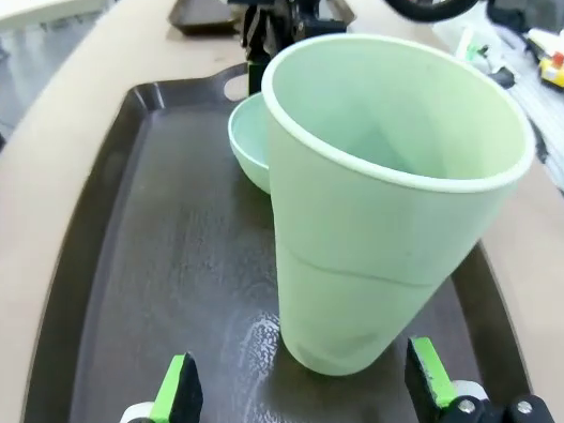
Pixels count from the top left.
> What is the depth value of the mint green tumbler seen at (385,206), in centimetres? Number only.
9.0
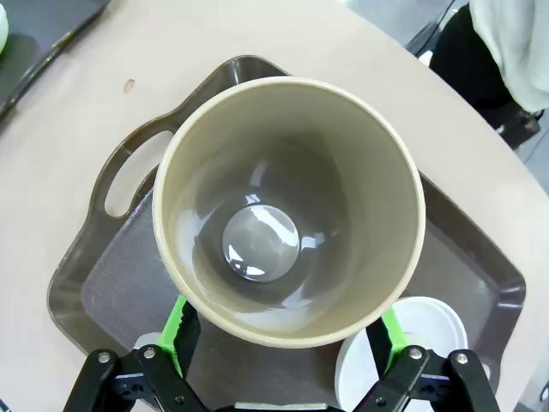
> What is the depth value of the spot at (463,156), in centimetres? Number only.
29.8
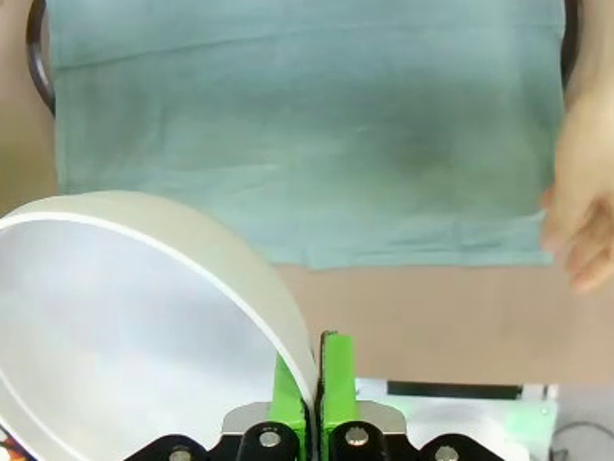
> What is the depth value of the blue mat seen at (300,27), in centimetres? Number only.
40.2
